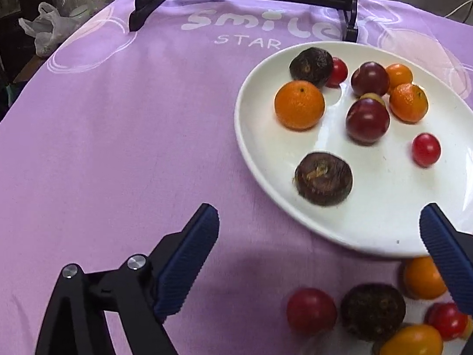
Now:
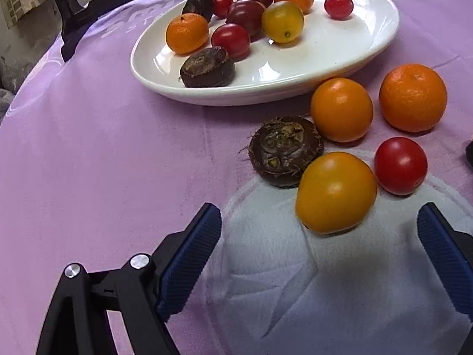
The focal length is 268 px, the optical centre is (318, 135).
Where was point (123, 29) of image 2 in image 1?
[210, 34]
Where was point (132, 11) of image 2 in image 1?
[221, 10]
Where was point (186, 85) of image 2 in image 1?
[300, 191]
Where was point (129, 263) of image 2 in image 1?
on the gripper
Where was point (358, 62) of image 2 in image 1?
hidden
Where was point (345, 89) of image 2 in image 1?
hidden
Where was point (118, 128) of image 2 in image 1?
[200, 190]
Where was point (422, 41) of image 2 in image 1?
out of view
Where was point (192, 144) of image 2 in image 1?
[292, 255]
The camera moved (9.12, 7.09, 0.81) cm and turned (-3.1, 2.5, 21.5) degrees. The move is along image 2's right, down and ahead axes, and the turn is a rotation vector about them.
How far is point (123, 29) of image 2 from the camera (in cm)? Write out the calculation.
In image 1: (210, 34)
Lens distortion: too large to triangulate
Depth: about 29.8 cm
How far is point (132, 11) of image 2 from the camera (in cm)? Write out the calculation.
In image 1: (221, 10)
Lens distortion: too large to triangulate
Depth: about 34.6 cm
